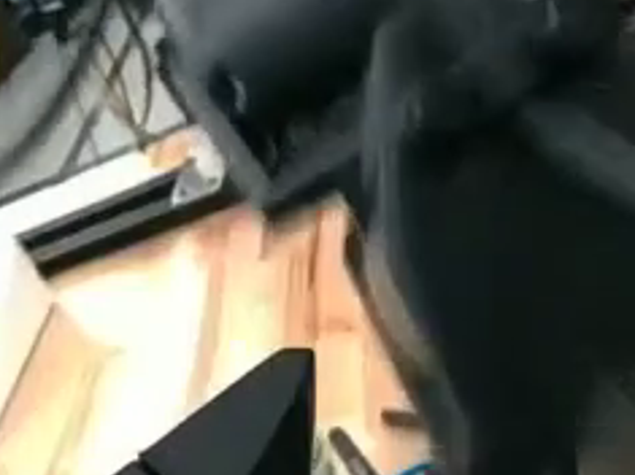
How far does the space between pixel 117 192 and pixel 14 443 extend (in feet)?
0.913

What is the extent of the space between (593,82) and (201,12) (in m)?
0.111

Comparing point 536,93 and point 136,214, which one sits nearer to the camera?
point 536,93

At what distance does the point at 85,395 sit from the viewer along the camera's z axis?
0.653 metres

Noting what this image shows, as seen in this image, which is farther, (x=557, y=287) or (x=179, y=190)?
(x=179, y=190)

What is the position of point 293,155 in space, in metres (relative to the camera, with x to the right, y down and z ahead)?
(-0.005, -0.018, 0.197)

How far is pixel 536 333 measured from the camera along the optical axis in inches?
5.00

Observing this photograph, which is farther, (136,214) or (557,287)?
(136,214)

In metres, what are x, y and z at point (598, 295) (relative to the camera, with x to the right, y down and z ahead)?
(0.042, 0.009, 0.127)

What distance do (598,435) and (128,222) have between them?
0.732m

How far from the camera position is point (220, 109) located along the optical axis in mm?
206

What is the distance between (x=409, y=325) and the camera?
0.133 meters

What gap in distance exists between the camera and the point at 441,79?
13.1cm

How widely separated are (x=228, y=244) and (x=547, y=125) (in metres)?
0.605

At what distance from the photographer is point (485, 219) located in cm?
12.8

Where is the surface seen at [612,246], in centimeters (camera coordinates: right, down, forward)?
(4.4, 0.1, 12.7)

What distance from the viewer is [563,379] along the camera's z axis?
0.416 ft

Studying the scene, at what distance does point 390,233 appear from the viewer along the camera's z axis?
0.131 m

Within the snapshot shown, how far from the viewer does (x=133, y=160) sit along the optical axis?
90.8 centimetres

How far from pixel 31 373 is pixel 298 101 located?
22.29 inches

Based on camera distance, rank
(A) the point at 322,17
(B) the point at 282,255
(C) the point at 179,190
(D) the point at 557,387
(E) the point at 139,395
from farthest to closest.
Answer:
(C) the point at 179,190 → (B) the point at 282,255 → (E) the point at 139,395 → (A) the point at 322,17 → (D) the point at 557,387

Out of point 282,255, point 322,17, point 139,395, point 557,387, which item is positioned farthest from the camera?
point 282,255

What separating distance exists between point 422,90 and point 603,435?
0.195 ft
